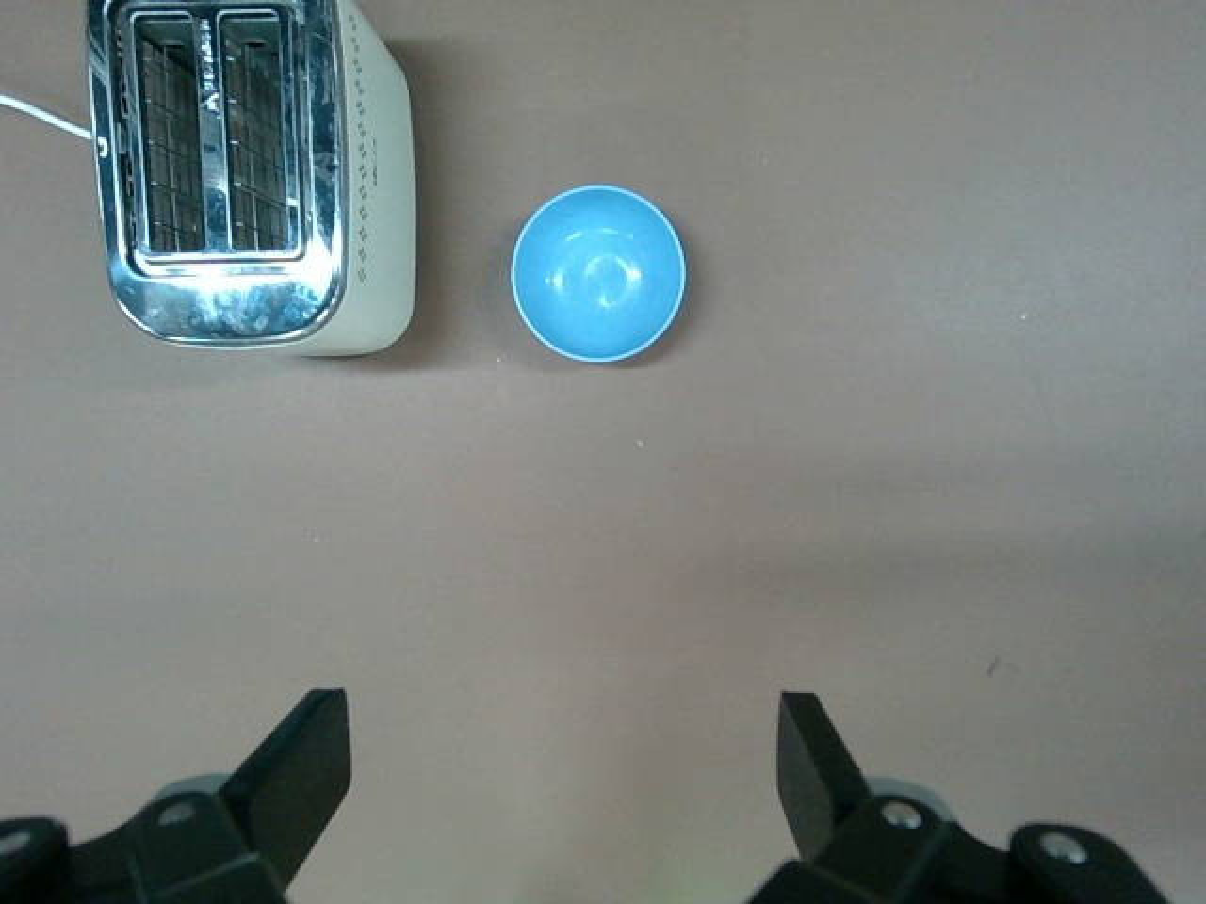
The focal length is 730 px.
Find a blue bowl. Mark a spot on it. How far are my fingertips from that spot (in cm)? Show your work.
Where the fingertips would meet: at (563, 736), depth ≈ 16.4 cm
Blue bowl: at (596, 264), depth ≈ 60.6 cm
Forward = object depth - fingertip depth = 60.6 - 16.4 = 44.2 cm
Right of the fingertips ≈ 0.0 cm
Down from the fingertips ≈ -22.4 cm
Total distance = √(forward² + right² + down²) = √(44.2² + 0.0² + (-22.4)²) = 49.6 cm
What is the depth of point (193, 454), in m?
0.639
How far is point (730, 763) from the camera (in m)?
0.661
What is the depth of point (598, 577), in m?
0.645
